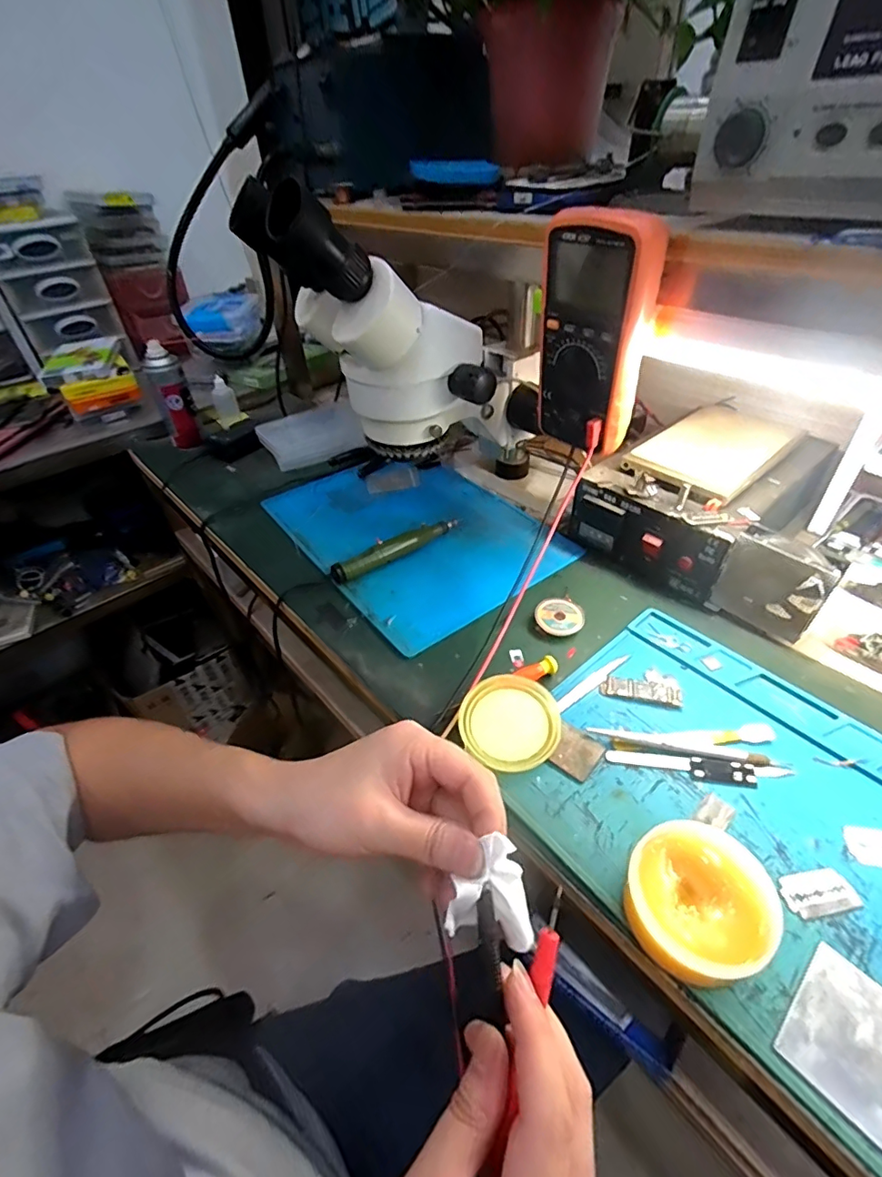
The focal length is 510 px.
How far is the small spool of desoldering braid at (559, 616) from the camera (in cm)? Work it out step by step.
Edge pixels: (533, 618), (585, 618)
True span: about 5.0 cm
Apparent span = 585 - 533 = 52 px
Depth = focal length * true span / apparent span = 510 * 5.0 / 52 = 49.0 cm
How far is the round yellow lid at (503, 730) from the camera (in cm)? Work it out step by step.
Edge pixels: (457, 724), (562, 724)
True span: about 8.3 cm
Apparent span = 562 - 457 = 105 px
Depth = focal length * true span / apparent span = 510 * 8.3 / 105 = 40.3 cm
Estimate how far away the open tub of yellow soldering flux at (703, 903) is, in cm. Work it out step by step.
Edge pixels: (697, 821), (697, 987)
True span: about 9.5 cm
Apparent span = 987 - 821 = 166 px
Depth = focal length * true span / apparent span = 510 * 9.5 / 166 = 29.2 cm
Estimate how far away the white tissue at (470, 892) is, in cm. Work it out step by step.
Edge pixels: (506, 836), (506, 946)
True span: about 5.2 cm
Apparent span = 946 - 836 = 110 px
Depth = focal length * true span / apparent span = 510 * 5.2 / 110 = 24.1 cm
